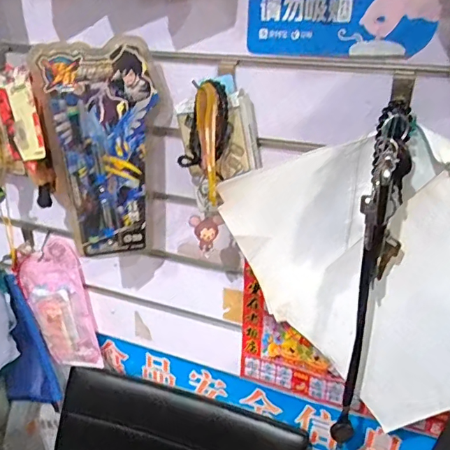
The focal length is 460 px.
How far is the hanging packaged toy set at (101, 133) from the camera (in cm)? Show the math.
Endpoints: (78, 41), (125, 252)
Actual size ≈ 27.7 cm
Apparent size = √((125 − 78)² + (252 − 41)²) = 216 px
Depth = focal length × actual size / apparent size = 460 × 27.7 / 216 = 59.0 cm
